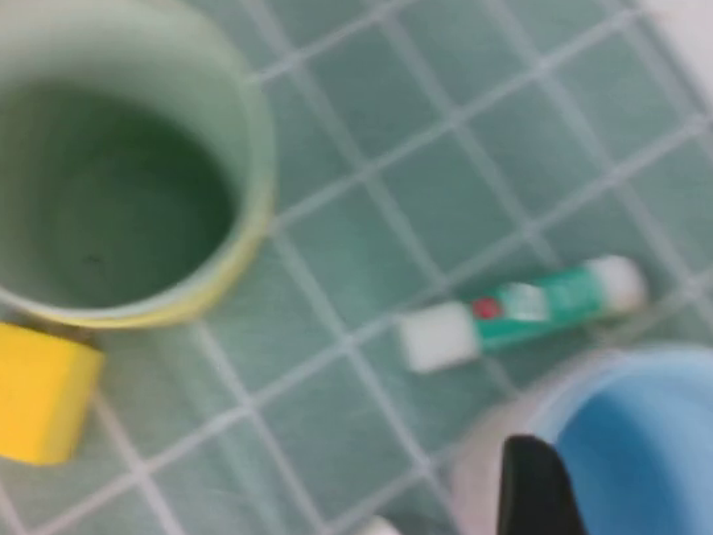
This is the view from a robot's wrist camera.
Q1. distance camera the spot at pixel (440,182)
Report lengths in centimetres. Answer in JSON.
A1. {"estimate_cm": 29.8}

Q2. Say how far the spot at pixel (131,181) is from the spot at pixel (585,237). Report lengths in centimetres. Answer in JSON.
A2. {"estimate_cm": 16.6}

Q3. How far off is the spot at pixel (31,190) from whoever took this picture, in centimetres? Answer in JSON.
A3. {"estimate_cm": 23.7}

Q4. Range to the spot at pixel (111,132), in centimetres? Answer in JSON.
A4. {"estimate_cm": 24.8}

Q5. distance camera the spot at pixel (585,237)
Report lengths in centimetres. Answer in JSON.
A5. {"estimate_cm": 30.1}

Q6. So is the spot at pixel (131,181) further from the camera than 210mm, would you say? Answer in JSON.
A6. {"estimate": true}

